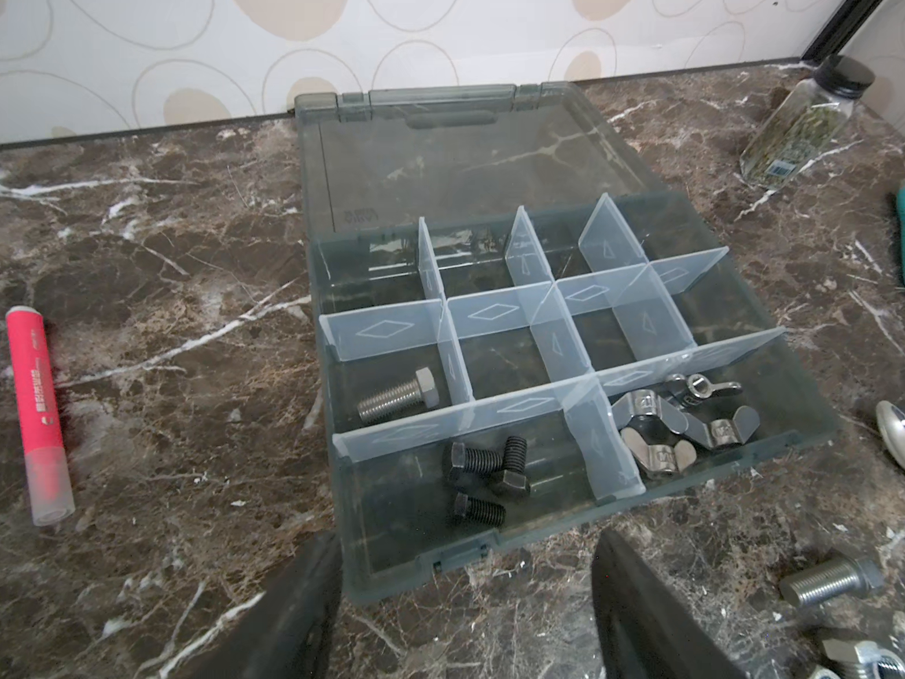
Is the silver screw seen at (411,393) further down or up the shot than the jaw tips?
The silver screw seen at (411,393) is further up in the shot.
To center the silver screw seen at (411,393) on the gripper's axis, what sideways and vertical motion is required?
To line the gripper up with the silver screw seen at (411,393) in its own frame, it should move 1.3 inches left and 2.2 inches down.
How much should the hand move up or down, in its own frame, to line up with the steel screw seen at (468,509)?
In the tool frame, the vertical correction needed to align with the steel screw seen at (468,509) is 3.8 inches down.
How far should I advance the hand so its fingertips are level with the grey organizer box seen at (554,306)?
The grey organizer box seen at (554,306) is 6.6 inches ahead.
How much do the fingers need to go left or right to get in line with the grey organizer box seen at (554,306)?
That's 2.3 inches right.
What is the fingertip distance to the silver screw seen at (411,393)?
I estimate 6.2 inches.
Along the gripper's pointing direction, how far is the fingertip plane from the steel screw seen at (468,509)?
The steel screw seen at (468,509): 3.7 inches.
